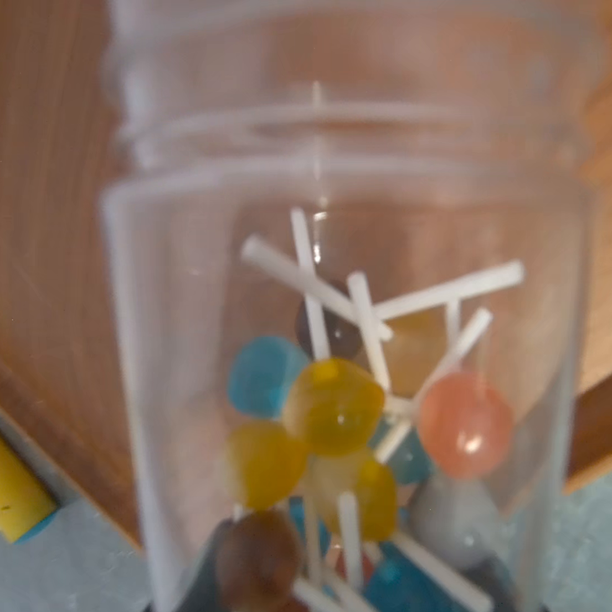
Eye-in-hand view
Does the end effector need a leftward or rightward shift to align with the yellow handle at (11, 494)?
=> left
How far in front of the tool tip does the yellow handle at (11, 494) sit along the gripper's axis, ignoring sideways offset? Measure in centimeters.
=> 10
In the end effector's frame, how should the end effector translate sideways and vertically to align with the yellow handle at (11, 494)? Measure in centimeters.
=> 20 left and 10 down
